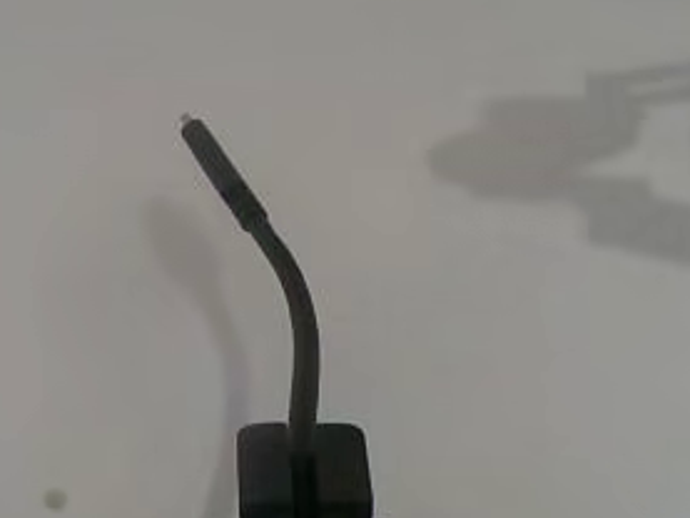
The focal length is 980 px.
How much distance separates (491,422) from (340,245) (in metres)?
0.06

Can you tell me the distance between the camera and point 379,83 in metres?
0.30

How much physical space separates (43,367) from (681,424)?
144 mm

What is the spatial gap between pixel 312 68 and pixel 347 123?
0.03 m

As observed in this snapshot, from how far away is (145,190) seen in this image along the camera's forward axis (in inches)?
10.56

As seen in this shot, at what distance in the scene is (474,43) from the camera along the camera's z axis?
310 mm

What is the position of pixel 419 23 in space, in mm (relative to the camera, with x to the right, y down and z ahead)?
(23, -72, 319)

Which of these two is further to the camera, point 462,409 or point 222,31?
point 222,31

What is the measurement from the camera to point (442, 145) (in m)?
0.28

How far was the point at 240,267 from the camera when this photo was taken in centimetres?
24.8

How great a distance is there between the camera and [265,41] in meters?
0.32

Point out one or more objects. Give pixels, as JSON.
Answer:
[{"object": "data cable", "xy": [300, 327]}]

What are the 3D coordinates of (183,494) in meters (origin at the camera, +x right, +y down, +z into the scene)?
(-0.034, 0.050, 0.202)

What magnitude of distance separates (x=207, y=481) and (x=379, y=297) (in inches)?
2.50

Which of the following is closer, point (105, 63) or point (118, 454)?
point (118, 454)

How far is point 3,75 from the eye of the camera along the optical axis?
0.31 metres

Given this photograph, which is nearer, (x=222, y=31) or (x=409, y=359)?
(x=409, y=359)

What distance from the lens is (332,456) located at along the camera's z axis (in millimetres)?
160
